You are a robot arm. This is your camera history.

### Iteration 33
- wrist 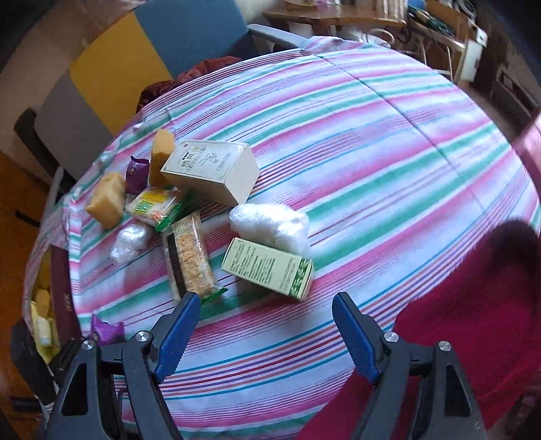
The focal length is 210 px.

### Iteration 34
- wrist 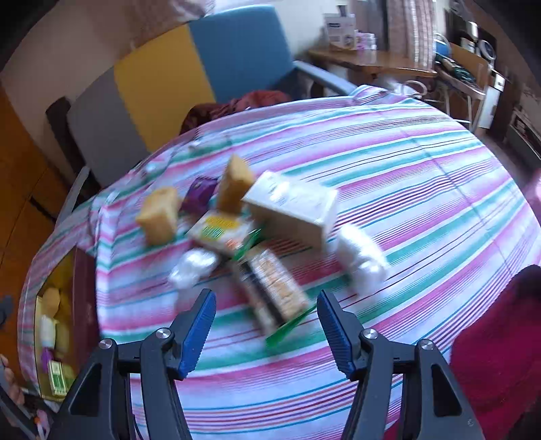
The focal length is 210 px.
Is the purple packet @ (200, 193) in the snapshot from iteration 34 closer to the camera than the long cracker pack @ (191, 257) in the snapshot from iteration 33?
Nope
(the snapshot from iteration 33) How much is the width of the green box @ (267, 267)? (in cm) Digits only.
3.1
